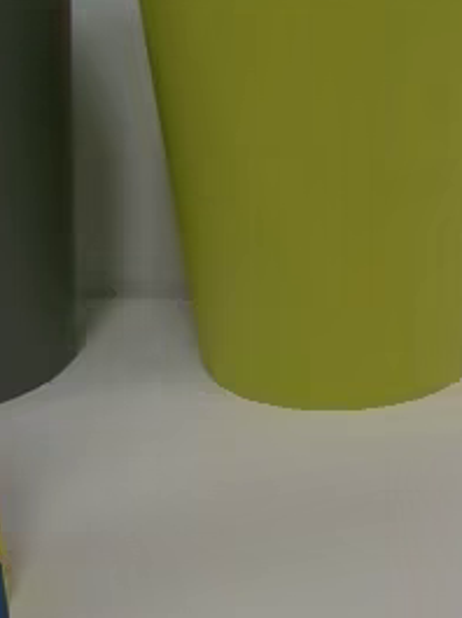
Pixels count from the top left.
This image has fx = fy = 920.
Input: Tell me whether pixel (276, 577) is closer to the camera than pixel (444, 176). True or false?
Output: True.
Input: Give me the depth of pixel (61, 509). Reply in plain English.
Output: The depth is 39.3 cm.
Input: Would you say pixel (82, 432) sits under 60 cm away from the camera? True or false?
Output: True.
Input: I'd like the distance from the camera to pixel (129, 558). Reply in plain English.
Output: Around 35.6 cm.
Input: Tell me the distance from the viewpoint to pixel (148, 134). Reply in plain English.
Output: Around 60.8 cm.
Input: Tell me the distance from the viewpoint to pixel (206, 441). Reply in plain English.
Output: I'd estimate 44.2 cm.
